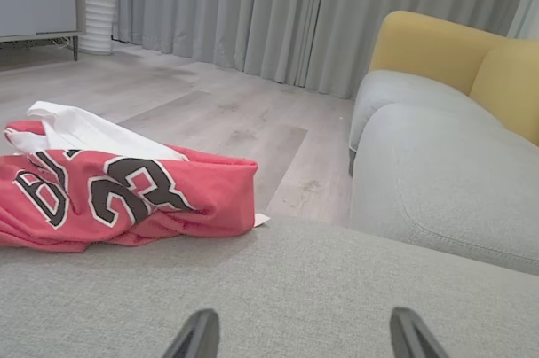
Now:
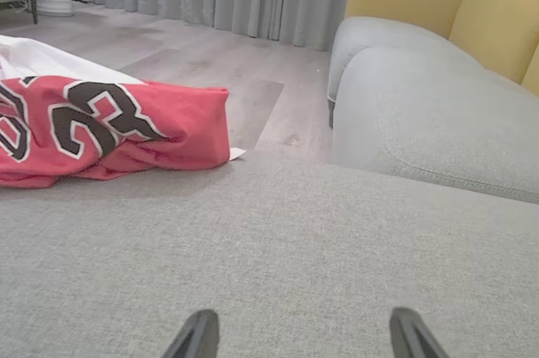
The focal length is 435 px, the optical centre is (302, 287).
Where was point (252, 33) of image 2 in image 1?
[280, 79]
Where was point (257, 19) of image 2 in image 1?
[286, 65]
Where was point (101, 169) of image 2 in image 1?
[132, 236]
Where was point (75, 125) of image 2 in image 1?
[111, 196]
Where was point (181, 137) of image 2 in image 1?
[210, 211]
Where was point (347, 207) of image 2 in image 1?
[365, 284]
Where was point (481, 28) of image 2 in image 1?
[502, 87]
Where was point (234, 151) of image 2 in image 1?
[259, 218]
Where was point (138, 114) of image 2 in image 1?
[172, 190]
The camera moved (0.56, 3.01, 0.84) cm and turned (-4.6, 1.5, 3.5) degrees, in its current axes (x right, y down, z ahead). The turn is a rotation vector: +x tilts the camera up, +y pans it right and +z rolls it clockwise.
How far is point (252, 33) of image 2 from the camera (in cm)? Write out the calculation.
Match in image 1: (280, 79)
Lens distortion: small
Without the rotation = (280, 79) rotated by (4.6, -1.5, -3.5) degrees = (253, 36)
Parallax in y = 36 - 33 = 3 px, too small to triangulate
Estimated depth ~ 336.9 cm
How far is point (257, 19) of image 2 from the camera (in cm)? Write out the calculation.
Match in image 1: (286, 65)
Lens distortion: small
Without the rotation = (286, 65) rotated by (4.6, -1.5, -3.5) degrees = (258, 20)
Parallax in x = 258 - 257 = 1 px, too small to triangulate
Estimated depth ~ 331.6 cm
